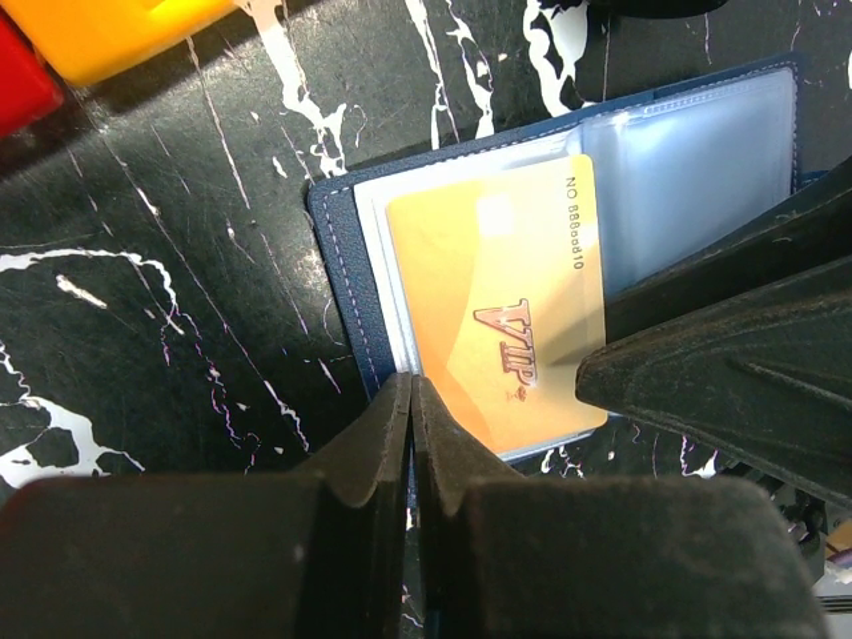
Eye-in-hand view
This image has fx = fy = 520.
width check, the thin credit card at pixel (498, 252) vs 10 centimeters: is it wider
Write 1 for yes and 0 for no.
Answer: 0
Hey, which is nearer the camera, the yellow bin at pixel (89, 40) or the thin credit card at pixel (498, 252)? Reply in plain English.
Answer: Looking at the yellow bin at pixel (89, 40) and the thin credit card at pixel (498, 252), the camera sits closer to the yellow bin.
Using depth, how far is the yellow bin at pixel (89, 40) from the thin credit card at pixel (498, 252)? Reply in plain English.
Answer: distance from the yellow bin at pixel (89, 40) to the thin credit card at pixel (498, 252) is roughly 9.6 centimeters
